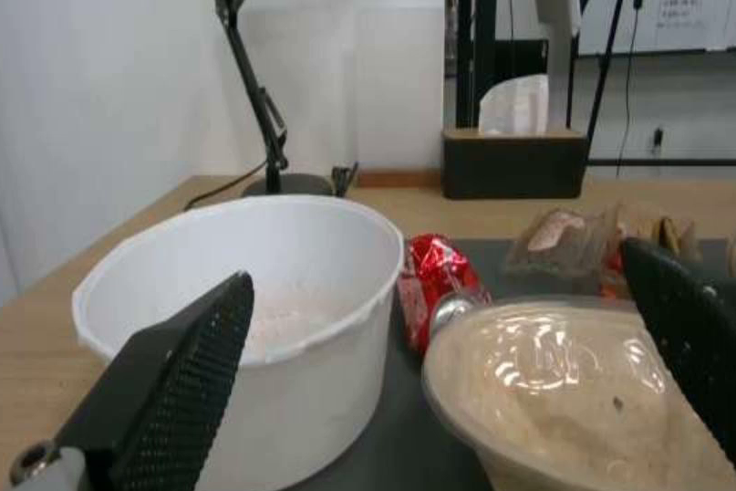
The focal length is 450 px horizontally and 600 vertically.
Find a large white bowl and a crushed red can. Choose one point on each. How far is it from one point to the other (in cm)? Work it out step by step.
Large white bowl: at (322, 259), depth ≈ 44.0 cm
Crushed red can: at (438, 270), depth ≈ 45.6 cm
Difference in the image plane ≈ 11.5 cm
Depth difference = 45.6 - 44.0 = 1.6 cm
Total distance = sqrt(difference in the image plane^2 + depth difference^2) = sqrt(11.5^2 + 1.6^2) = 11.6 cm
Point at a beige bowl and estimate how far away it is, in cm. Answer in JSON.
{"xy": [593, 446], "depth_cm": 29.5}
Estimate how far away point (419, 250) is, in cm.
46.1
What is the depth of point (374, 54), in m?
0.741
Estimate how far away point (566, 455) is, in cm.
29.1
